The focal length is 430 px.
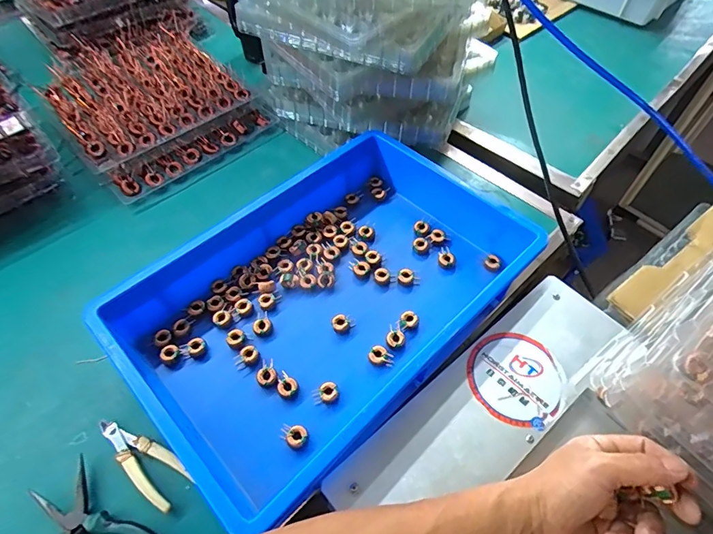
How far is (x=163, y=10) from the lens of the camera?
2.657 feet

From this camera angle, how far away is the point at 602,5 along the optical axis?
0.94m

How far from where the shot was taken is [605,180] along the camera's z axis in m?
1.37

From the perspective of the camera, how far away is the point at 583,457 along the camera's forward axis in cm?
32.8

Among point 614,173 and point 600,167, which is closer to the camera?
point 600,167

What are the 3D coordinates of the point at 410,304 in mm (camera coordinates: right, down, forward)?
(67, 46, 527)

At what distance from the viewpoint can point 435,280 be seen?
21.51 inches

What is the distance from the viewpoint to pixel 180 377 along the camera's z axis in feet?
1.56

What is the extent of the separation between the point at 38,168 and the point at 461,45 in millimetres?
613

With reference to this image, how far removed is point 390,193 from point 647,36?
2.432ft

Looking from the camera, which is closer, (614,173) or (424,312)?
(424,312)

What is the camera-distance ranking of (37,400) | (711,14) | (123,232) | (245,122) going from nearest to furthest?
(37,400) → (123,232) → (245,122) → (711,14)

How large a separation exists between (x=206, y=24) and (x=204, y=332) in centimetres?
70.5

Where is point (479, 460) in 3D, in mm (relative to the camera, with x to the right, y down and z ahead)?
(112, 176, 391)

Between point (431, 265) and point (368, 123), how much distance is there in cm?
25.1

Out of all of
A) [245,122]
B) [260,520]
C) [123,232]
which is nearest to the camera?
[260,520]

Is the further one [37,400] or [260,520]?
[37,400]

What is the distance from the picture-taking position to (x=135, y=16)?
77.9cm

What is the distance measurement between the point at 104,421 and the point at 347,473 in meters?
0.26

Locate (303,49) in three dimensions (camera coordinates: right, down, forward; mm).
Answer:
(-75, -310, 612)

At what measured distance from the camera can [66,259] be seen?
0.57 metres

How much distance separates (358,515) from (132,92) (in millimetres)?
698

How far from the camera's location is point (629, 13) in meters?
0.91
